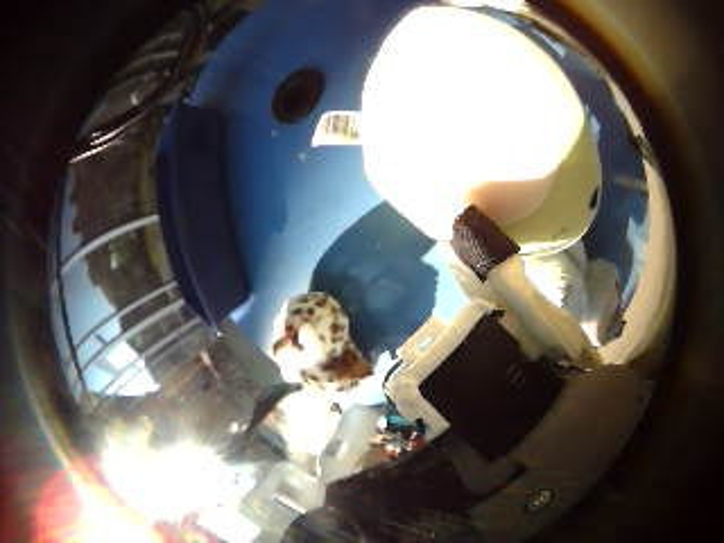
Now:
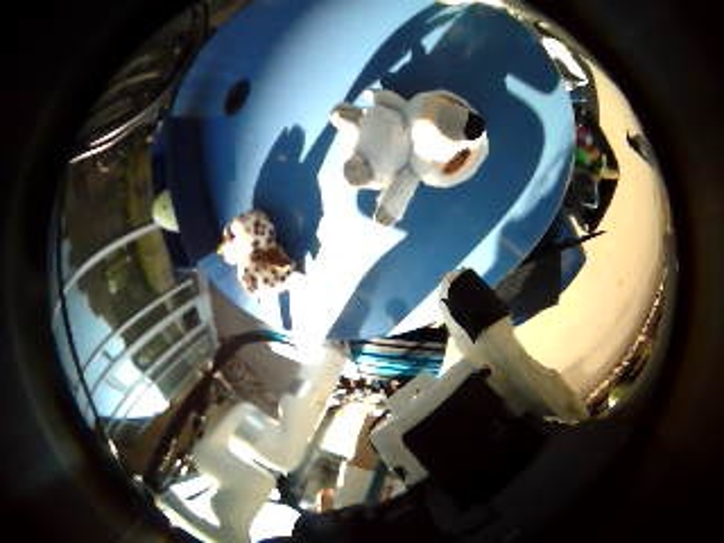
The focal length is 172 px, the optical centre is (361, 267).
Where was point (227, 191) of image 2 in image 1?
[268, 241]
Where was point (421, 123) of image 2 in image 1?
[595, 321]
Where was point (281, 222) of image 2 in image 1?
[358, 314]
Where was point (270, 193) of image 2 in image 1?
[348, 277]
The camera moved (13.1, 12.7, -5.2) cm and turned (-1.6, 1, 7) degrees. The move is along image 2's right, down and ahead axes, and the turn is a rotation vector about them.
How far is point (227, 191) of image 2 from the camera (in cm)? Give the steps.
In image 1: (268, 241)
Lens distortion: too large to triangulate
Estimated depth ≈ 27.4 cm
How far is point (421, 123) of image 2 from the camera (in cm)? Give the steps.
In image 1: (595, 321)
Lens distortion: too large to triangulate
Estimated depth ≈ 10.2 cm
